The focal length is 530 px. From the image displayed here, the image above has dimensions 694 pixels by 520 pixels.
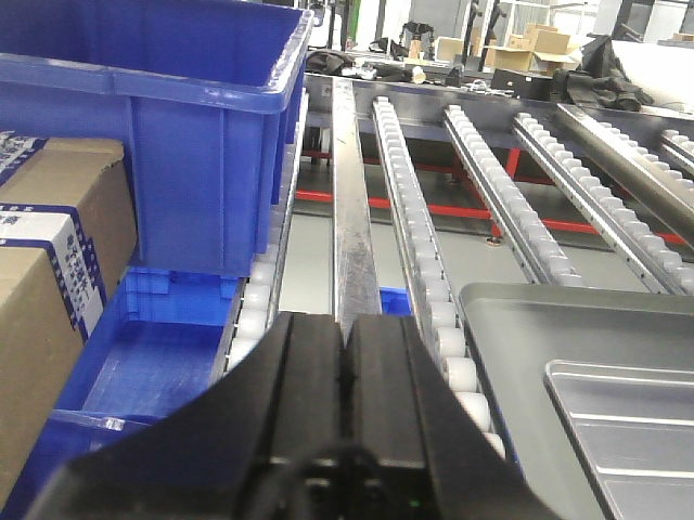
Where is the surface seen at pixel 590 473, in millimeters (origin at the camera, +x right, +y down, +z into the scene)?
(154, 144, 327)

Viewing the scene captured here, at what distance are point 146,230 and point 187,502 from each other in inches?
16.14

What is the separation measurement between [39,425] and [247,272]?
202 millimetres

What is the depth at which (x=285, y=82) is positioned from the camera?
38.9 cm

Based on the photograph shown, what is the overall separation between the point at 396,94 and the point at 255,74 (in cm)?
38.5

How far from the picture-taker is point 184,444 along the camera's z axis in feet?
0.225

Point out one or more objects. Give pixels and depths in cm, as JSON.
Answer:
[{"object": "cardboard carton", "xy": [54, 272], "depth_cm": 30.5}, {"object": "steel divider rail", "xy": [352, 217], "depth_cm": 57.5}]

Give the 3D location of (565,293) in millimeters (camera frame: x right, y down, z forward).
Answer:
(205, 51, 479)

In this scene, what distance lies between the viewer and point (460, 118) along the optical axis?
1025 mm

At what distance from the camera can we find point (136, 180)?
412mm

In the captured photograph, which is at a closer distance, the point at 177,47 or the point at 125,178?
the point at 125,178

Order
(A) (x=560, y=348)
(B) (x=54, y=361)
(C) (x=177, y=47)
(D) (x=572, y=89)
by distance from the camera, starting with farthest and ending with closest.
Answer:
(D) (x=572, y=89), (C) (x=177, y=47), (A) (x=560, y=348), (B) (x=54, y=361)

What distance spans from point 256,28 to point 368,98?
35.0 centimetres

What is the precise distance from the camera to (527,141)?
1009 mm

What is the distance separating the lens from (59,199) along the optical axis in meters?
0.321

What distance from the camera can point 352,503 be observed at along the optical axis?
0.075m

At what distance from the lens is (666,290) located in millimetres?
578

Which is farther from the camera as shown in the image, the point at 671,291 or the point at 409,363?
the point at 671,291
